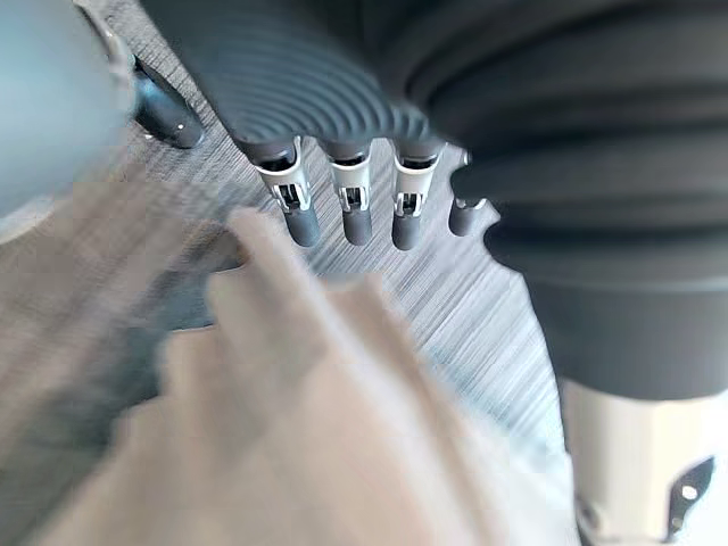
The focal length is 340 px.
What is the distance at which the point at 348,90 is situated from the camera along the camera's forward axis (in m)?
0.074

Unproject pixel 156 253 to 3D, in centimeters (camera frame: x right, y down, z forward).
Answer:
(-35.7, -5.0, 56.7)

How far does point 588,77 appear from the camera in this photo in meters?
0.045

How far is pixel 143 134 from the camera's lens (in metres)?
0.525

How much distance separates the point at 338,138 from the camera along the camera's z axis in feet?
0.303

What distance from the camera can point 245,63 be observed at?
2.75 inches

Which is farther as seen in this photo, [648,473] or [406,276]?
[406,276]

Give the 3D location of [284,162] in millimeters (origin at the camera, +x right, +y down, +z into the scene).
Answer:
(-32, -44, 125)

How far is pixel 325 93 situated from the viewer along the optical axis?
7.6cm

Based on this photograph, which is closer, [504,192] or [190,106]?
[504,192]

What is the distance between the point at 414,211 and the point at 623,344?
0.379 ft

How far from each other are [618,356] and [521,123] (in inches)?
1.73

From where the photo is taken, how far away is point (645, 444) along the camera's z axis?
0.208 ft

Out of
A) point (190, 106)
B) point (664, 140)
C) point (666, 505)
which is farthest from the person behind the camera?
point (190, 106)

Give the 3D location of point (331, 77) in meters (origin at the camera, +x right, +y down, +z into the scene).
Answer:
(-0.009, -0.042, 0.071)

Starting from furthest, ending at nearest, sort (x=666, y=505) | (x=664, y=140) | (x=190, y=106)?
(x=190, y=106) → (x=666, y=505) → (x=664, y=140)

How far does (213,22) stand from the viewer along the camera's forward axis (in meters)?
0.061

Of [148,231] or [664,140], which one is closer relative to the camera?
[664,140]

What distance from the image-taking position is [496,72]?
0.051 m

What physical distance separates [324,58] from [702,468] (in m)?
0.104

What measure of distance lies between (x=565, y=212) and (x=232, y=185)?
0.604 meters
